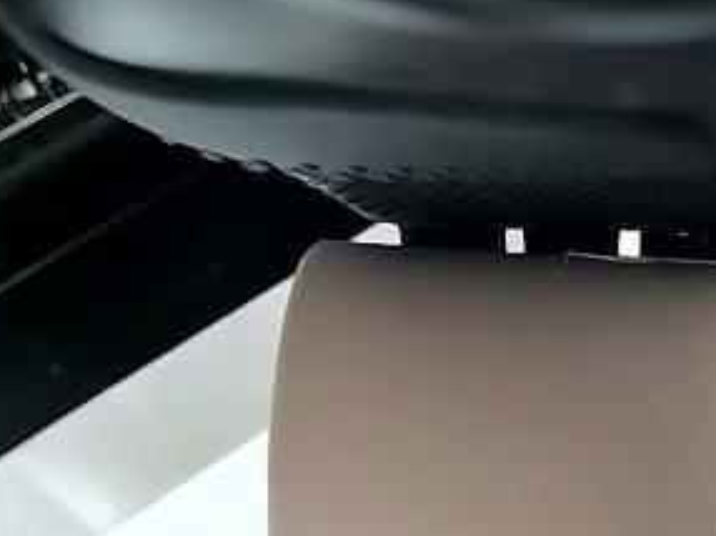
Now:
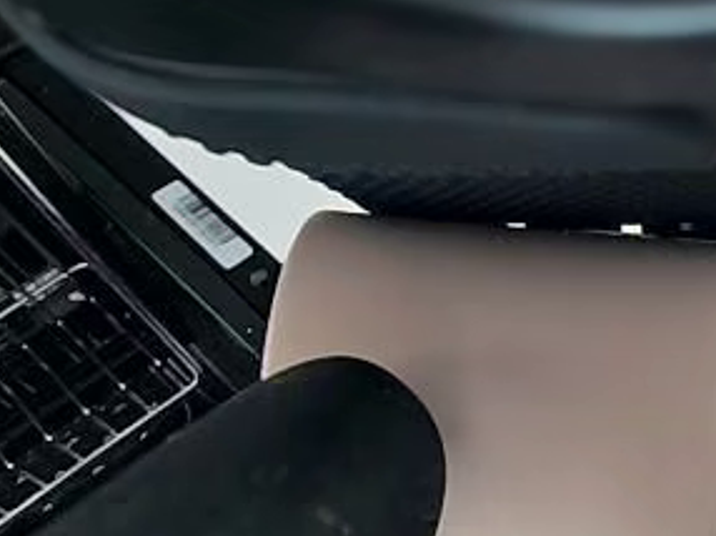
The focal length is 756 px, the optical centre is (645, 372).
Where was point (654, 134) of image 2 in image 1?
on the gripper
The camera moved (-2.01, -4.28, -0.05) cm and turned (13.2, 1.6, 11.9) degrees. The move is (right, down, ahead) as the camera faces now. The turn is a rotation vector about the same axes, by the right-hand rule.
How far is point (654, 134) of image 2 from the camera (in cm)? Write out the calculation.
In image 1: it moves with the camera, so can't triangulate
Depth ≈ 6.0 cm
